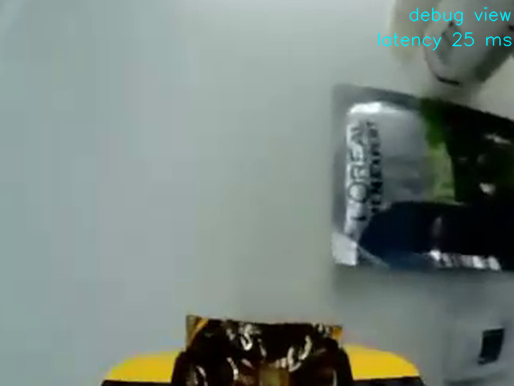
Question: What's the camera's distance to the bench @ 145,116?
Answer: around 19.9 cm

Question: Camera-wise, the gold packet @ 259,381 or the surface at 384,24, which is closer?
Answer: the gold packet @ 259,381

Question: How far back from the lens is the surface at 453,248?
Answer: around 16.5 cm

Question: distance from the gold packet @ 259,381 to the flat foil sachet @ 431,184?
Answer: around 14.8 cm

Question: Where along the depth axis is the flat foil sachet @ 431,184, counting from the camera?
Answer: around 17.6 cm

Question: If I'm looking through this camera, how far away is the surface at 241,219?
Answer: around 17.7 cm

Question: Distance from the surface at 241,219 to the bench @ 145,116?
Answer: around 9.5 cm

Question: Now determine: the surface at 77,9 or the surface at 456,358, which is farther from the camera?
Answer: the surface at 77,9

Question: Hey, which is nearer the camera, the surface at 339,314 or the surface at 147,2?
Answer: the surface at 339,314

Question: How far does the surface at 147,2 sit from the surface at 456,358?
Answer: around 35.8 cm

